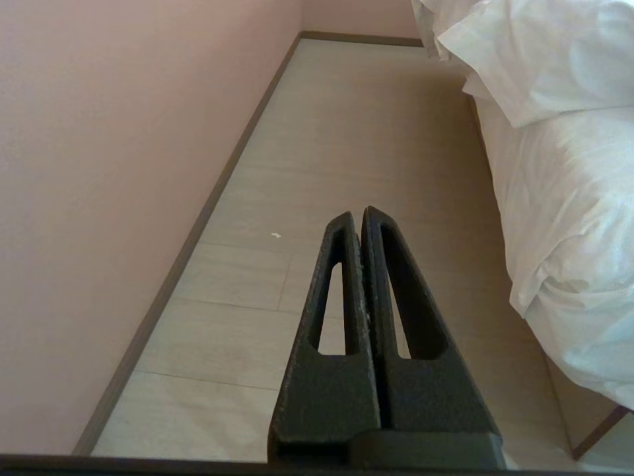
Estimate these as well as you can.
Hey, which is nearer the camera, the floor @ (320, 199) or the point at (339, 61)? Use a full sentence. In the comparison between the floor @ (320, 199) and the point at (339, 61), the closer to the camera is the floor @ (320, 199).
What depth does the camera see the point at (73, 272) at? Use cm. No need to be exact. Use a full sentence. Measured from the camera, the point at (73, 272) is 66 cm away.
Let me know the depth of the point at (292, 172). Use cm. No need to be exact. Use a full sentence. The distance from the camera to the point at (292, 172) is 136 cm.
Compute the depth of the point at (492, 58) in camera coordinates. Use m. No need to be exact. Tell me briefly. The depth of the point at (492, 58) is 0.68 m.
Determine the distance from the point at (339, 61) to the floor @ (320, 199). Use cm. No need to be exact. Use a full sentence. A straight line from the point at (339, 61) to the floor @ (320, 199) would be 98 cm long.
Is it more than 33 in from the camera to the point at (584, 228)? no
